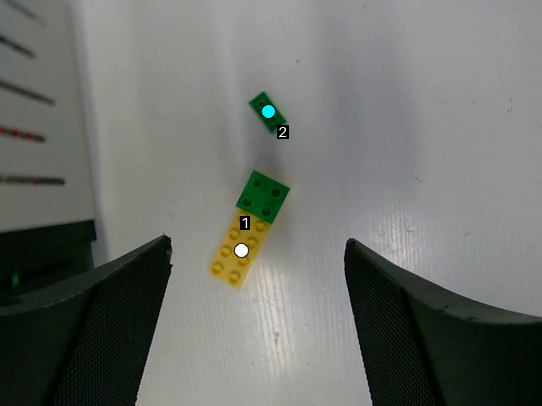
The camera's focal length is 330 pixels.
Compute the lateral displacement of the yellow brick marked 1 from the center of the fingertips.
left 19 mm
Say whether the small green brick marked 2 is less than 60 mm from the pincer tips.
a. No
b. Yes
a
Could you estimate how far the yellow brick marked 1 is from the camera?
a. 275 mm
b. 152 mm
a
